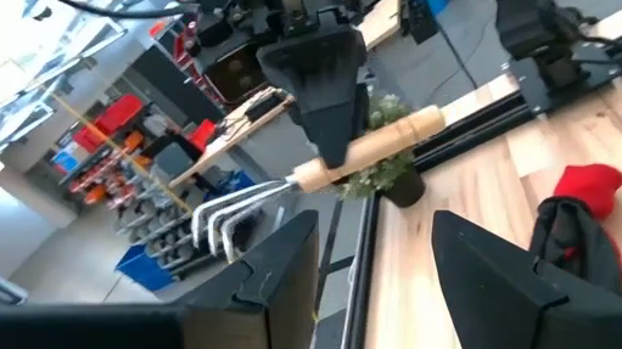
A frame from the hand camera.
1. Give me the range from the camera to the spot at pixel [32, 272]. Answer in metres. Just the number.
4.65
2. Give me the range from the camera to the spot at pixel [140, 279]. Answer in metres. Just the number.
3.70
3. Give me the range from the camera to the spot at pixel [454, 93]. Answer in metres. Just the number.
2.62
